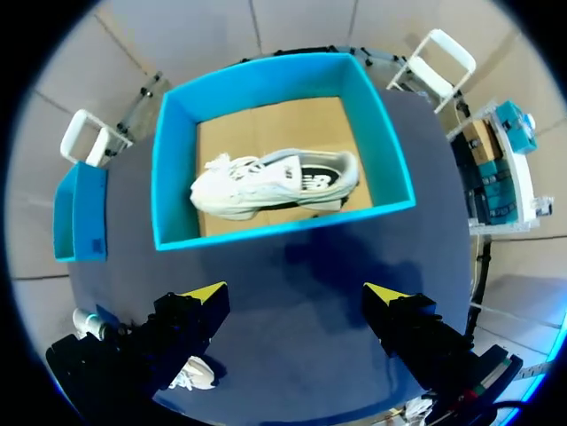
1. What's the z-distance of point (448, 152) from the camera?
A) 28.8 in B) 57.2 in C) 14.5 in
C
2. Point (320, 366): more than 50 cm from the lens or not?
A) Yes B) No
B
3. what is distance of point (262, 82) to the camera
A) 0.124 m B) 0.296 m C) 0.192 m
B
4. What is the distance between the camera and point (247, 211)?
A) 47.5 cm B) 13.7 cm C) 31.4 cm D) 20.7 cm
C
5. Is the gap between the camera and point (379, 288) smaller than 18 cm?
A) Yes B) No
A
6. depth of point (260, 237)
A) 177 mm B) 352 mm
B
